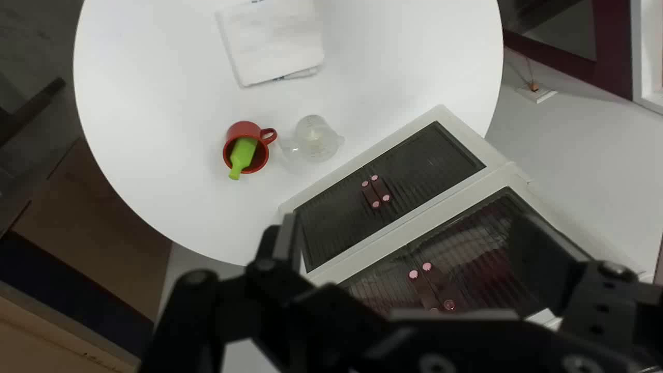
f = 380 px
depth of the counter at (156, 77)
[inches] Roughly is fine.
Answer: 29 in, roughly.
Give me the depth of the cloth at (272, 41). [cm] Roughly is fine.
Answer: 73 cm or so.
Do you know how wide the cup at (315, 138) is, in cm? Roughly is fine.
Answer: Something like 12 cm.
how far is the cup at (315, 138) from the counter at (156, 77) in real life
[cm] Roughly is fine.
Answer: Somewhere around 34 cm.
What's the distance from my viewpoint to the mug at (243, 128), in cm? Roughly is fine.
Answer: Depth: 80 cm.
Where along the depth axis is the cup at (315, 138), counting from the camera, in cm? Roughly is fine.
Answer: Its depth is about 84 cm.
